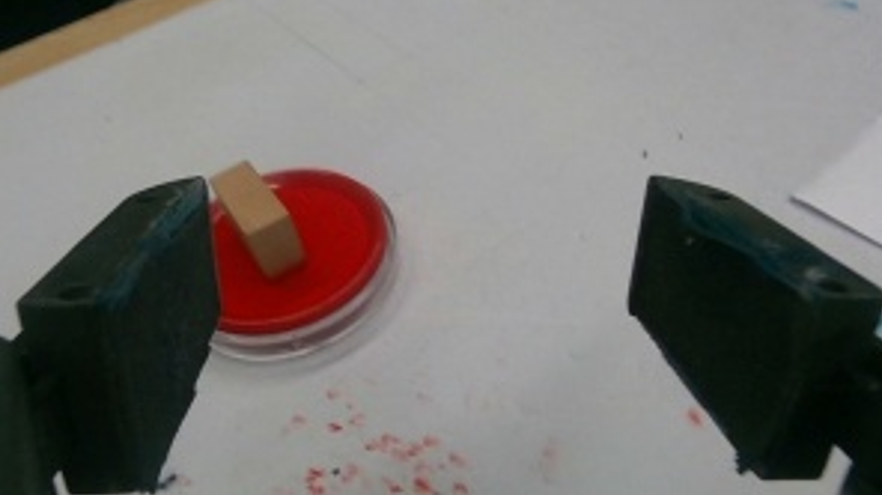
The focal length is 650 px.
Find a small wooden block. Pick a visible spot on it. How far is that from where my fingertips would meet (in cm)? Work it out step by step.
Where the fingertips would meet: at (422, 234), depth ≈ 10.8 cm
Small wooden block: at (257, 216), depth ≈ 19.9 cm
Forward = object depth − fingertip depth = 19.9 − 10.8 = 9.1 cm
Right of the fingertips ≈ -4.7 cm
Down from the fingertips ≈ -1.0 cm
Distance = √(forward² + right² + down²) = √(9.1² + (-4.7)² + (-1.0)²) = 10.3 cm
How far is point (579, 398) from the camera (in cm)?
18.4
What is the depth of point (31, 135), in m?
0.325
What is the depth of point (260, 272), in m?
0.215
